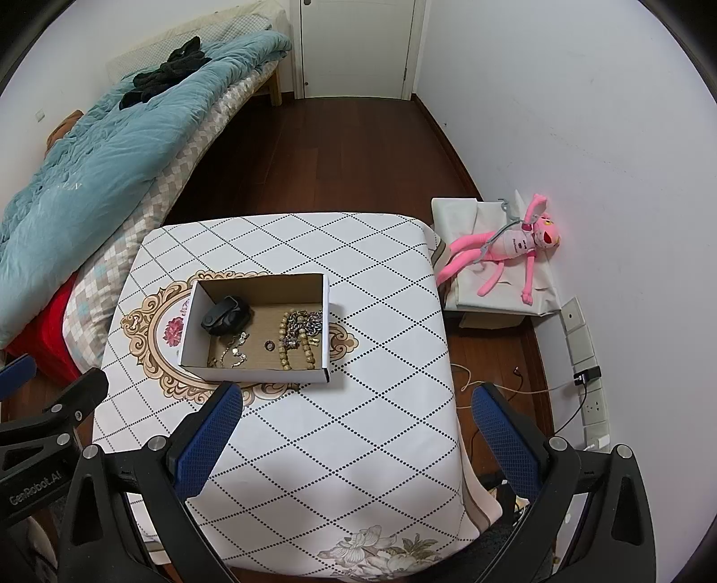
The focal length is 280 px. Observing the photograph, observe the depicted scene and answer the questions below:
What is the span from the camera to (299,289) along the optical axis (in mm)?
359

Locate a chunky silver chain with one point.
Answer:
(307,322)

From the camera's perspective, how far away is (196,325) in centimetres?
31.4

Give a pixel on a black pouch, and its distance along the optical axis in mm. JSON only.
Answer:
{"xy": [224, 316], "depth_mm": 320}

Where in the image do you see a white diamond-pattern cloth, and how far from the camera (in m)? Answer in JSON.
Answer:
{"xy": [359, 471], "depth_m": 0.288}

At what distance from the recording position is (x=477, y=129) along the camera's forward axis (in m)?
0.97

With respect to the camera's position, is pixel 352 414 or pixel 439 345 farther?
pixel 439 345

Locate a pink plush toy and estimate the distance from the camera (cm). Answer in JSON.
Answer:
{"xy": [511, 246], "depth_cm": 70.2}

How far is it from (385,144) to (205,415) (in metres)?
1.61

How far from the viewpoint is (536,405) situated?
2.352ft

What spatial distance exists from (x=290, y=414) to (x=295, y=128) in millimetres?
1685

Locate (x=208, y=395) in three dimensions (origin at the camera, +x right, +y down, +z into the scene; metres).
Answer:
(-0.199, 0.122, 0.319)

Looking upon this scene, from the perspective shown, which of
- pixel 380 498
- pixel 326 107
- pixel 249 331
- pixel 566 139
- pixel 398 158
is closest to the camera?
pixel 380 498

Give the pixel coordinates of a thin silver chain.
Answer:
(231,354)

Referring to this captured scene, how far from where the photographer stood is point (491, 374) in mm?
782

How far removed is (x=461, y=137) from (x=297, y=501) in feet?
5.03

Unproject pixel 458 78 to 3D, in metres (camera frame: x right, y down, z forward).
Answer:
(0.529, -1.173, 0.997)

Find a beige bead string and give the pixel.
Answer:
(287, 345)

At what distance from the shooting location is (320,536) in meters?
0.24

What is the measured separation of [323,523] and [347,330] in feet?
0.84

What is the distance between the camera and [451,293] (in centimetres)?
71.3

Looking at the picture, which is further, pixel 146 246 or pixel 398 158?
pixel 398 158

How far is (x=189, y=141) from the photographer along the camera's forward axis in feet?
2.06
